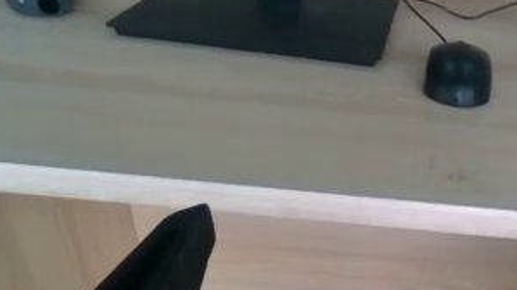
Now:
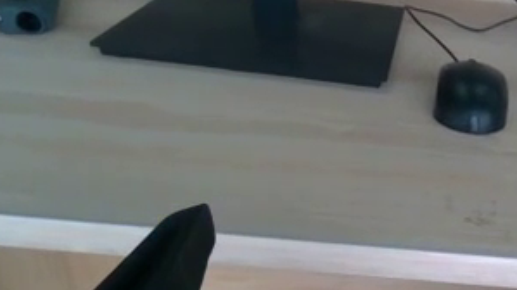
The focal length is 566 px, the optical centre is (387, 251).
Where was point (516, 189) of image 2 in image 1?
[495, 153]
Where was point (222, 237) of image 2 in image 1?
[229, 186]
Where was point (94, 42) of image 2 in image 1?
[109, 23]
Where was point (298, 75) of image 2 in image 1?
[298, 54]
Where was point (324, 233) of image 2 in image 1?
[320, 185]
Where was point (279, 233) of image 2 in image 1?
[280, 184]
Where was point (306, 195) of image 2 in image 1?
[305, 155]
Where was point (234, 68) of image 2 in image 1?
[239, 48]
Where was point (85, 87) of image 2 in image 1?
[103, 62]
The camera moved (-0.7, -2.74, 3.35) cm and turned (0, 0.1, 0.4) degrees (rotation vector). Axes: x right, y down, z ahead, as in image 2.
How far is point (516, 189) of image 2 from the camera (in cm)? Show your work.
Match in image 1: (495, 153)
Lens distortion: small
Corrected for the turn = (495, 153) rotated by (0, -0.1, -0.4) degrees = (493, 152)
Disparity in y = 152 - 189 = -37 px
Pixels from centre = 152 - 251 = -99 px
Depth = (focal length * move down - pixels from centre * move ahead) / disparity = (566 * (-2.74) - (-99) * 3.35) / (-37) = (-1550.84 - (-331.65)) / (-37) = -1219.19 / (-37) = 33.0 cm
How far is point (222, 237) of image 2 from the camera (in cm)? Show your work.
Match in image 1: (229, 186)
Lens distortion: small
Corrected for the turn = (229, 186) rotated by (0, -0.1, -0.4) degrees = (227, 187)
Disparity in y = 187 - 237 = -50 px
Pixels from centre = 187 - 251 = -64 px
Depth = (focal length * move down - pixels from centre * move ahead) / disparity = (566 * (-2.74) - (-64) * 3.35) / (-50) = (-1550.84 - (-214.4)) / (-50) = -1336.44 / (-50) = 26.7 cm
